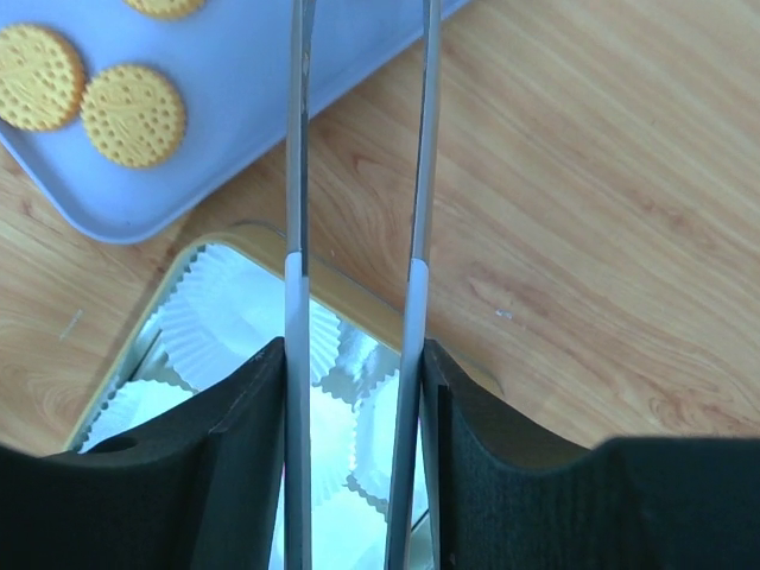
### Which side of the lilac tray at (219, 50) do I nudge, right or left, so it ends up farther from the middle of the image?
right

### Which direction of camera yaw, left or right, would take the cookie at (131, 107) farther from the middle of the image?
right

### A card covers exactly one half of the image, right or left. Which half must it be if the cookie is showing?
right

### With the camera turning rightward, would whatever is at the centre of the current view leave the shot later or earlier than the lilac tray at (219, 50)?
later

